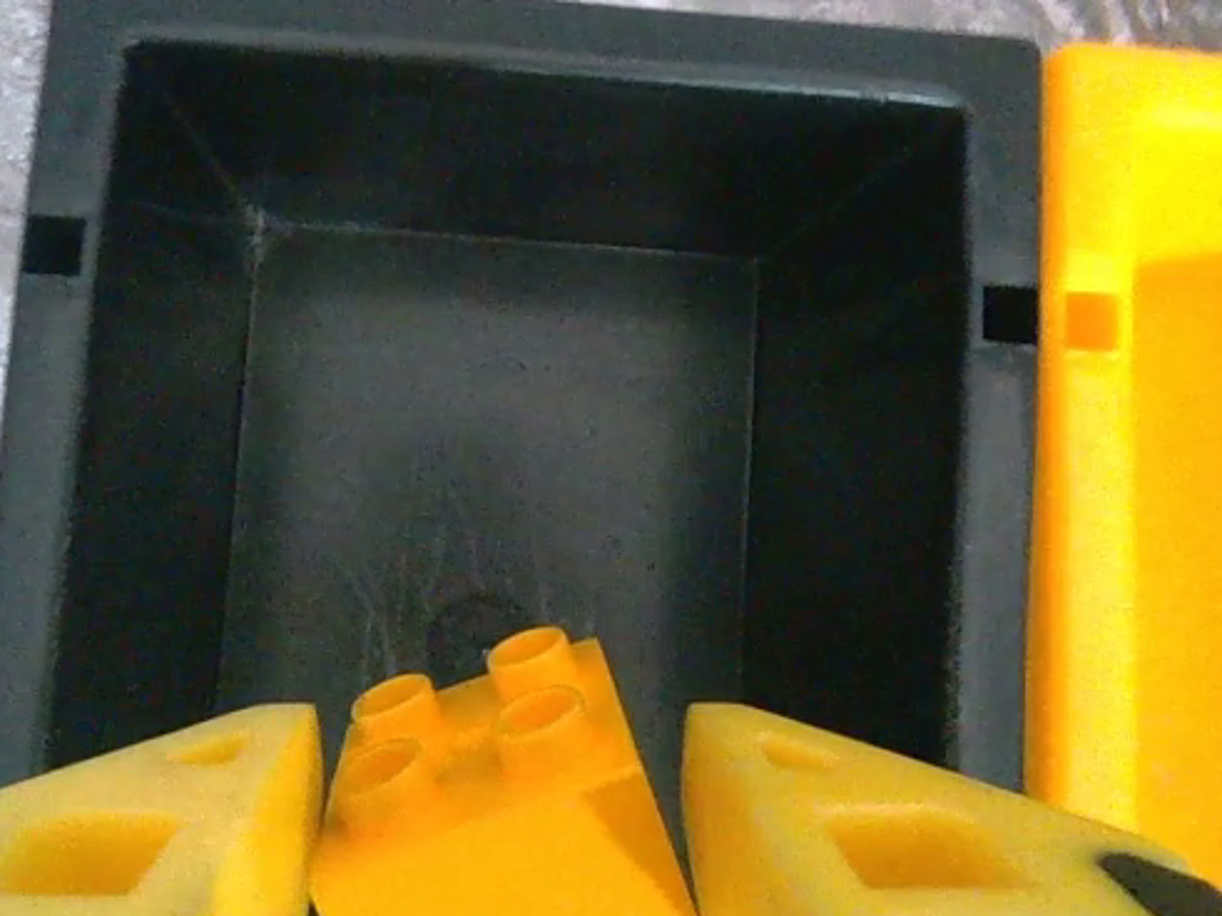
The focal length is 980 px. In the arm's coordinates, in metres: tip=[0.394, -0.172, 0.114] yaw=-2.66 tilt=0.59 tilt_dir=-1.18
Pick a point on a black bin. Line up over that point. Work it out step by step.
Black bin: pixel (526, 13)
Where the gripper would land: (501, 759)
Error right in the picture ≈ 0.004 m
Error up in the picture ≈ 0.083 m
Picture right, in the arm's axes = (cos(yaw), sin(yaw)) = (cos(-2.66), sin(-2.66)) = (-0.886, -0.463)
Picture up, in the arm's axes = (-sin(yaw), cos(yaw)) = (0.463, -0.886)
Move = error right × picture right + error up × picture up = 0.004 × (-0.886, -0.463) + 0.083 × (0.463, -0.886) = (0.035, -0.075) m
Target = tip + move = (0.394, -0.172) + (0.035, -0.075) = (0.429, -0.247) m
Distance to move = √(0.035² + (-0.075)²) = 0.083 m
Lined up to begin with (within 0.02 m)? 0.083 ≥ 0.02, so no
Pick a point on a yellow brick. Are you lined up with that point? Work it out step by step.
Yellow brick: pixel (476, 852)
Where the gripper would land: (501, 759)
Error right in the picture ≈ -0.003 m
Error up in the picture ≈ -0.006 m
Picture right, in the arm's axes = (cos(yaw), sin(yaw)) = (cos(-2.66), sin(-2.66)) = (-0.886, -0.463)
Picture up, in the arm's axes = (-sin(yaw), cos(yaw)) = (0.463, -0.886)
Move = error right × picture right + error up × picture up = -0.003 × (-0.886, -0.463) + (-0.006) × (0.463, -0.886) = (0.000, 0.007) m
Target = tip + move = (0.394, -0.172) + (0.000, 0.007) = (0.394, -0.165) m
Distance to move = √(0.000² + 0.007²) = 0.007 m
Lined up (within 0.02 m)? 0.007 < 0.02, so yes
